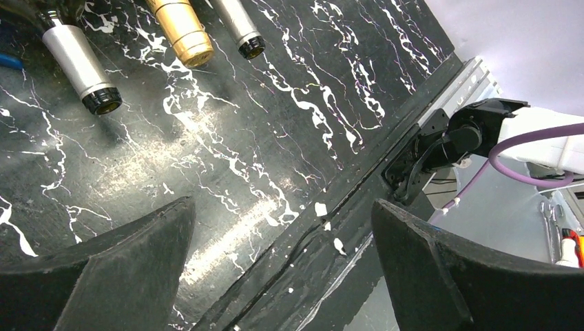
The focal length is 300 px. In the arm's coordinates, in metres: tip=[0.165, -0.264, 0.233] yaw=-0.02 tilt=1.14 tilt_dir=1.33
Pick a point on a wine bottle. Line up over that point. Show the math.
Wine bottle: pixel (51, 15)
Spot straight below the gripper: (203, 219)
Offset right in the picture: about -0.142 m
Offset up in the picture: about 0.151 m
Picture right, in the arm's axes = (cos(yaw), sin(yaw)) = (cos(-0.02), sin(-0.02)) = (1.000, -0.020)
Picture up, in the arm's axes = (-sin(yaw), cos(yaw)) = (0.020, 1.000)
Move = offset right * picture right + offset up * picture up = -0.142 * (1.000, -0.020) + 0.151 * (0.020, 1.000) = (-0.139, 0.154) m
New position = tip + move = (0.165, -0.264) + (-0.139, 0.154) = (0.026, -0.110) m
Distance to move = sqrt((-0.139)^2 + 0.154^2) = 0.207 m
Lined up before moving (within 0.02 m)? 0.207 >= 0.02, so no
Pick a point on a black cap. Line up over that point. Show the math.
Black cap: pixel (102, 101)
Spot straight below the gripper: (203, 219)
Offset right in the picture: about -0.102 m
Offset up in the picture: about 0.088 m
Picture right, in the arm's axes = (cos(yaw), sin(yaw)) = (cos(-0.02), sin(-0.02)) = (1.000, -0.020)
Picture up, in the arm's axes = (-sin(yaw), cos(yaw)) = (0.020, 1.000)
Move = offset right * picture right + offset up * picture up = -0.102 * (1.000, -0.020) + 0.088 * (0.020, 1.000) = (-0.100, 0.090) m
New position = tip + move = (0.165, -0.264) + (-0.100, 0.090) = (0.065, -0.174) m
Distance to move = sqrt((-0.100)^2 + 0.090^2) = 0.135 m
Lined up before moving (within 0.02 m)? 0.135 >= 0.02, so no
